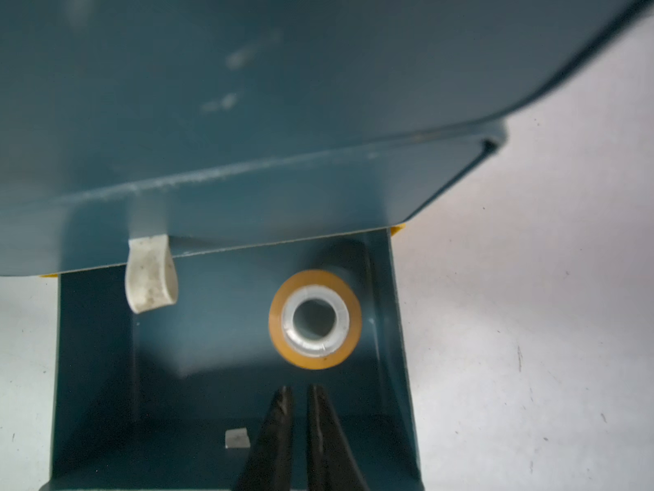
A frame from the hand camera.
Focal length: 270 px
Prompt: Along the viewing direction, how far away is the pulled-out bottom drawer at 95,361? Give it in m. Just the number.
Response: 0.16

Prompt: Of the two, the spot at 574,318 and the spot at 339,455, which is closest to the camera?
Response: spot at 339,455

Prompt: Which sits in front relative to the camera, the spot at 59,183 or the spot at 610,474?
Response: spot at 59,183

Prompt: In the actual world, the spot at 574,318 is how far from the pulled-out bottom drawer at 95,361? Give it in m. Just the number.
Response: 0.30

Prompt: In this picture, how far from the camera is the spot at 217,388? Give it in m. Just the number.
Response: 0.19

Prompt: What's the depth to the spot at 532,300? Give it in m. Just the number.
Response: 0.19

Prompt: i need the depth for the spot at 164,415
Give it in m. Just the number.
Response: 0.18

